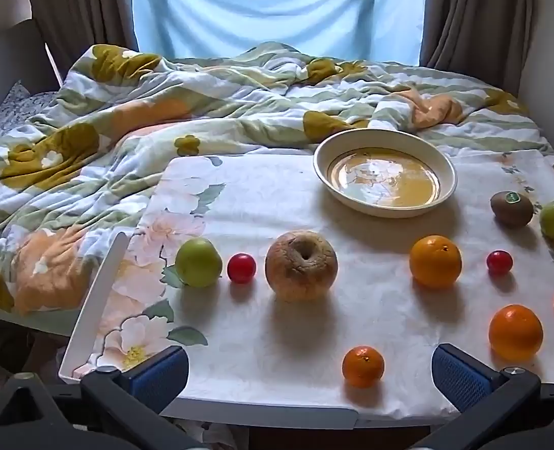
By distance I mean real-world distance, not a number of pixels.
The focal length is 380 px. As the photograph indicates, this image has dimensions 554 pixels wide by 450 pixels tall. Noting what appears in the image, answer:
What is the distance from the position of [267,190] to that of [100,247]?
1.330ft

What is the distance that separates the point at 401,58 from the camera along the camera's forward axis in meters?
1.575

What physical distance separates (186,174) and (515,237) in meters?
0.468

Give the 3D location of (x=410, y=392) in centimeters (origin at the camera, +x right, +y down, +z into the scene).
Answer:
(11.5, 14.5, 29.3)

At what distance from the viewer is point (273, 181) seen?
1.720 ft

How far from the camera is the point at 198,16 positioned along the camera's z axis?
4.906 feet

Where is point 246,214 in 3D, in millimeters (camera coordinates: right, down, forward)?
(-38, -14, 478)

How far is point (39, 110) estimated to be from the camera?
42.64 inches

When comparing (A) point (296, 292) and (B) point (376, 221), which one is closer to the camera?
(A) point (296, 292)

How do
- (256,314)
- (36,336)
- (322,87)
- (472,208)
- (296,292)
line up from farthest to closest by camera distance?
(322,87)
(36,336)
(472,208)
(256,314)
(296,292)

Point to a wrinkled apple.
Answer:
(302, 266)

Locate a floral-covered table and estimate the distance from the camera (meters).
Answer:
(258, 192), 0.507 meters

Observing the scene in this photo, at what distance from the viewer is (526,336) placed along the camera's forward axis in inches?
11.11

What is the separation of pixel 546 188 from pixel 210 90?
0.894 metres

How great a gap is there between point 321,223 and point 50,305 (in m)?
0.597

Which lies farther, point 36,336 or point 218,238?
point 36,336

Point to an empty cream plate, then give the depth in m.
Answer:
(384,179), 0.508 m

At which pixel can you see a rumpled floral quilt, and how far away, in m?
(106, 131), 0.987 m

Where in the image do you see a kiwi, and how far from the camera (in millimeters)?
(511, 208), 419 millimeters

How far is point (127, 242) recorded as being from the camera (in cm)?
43.5

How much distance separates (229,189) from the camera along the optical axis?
0.518 m

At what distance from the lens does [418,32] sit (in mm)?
1483
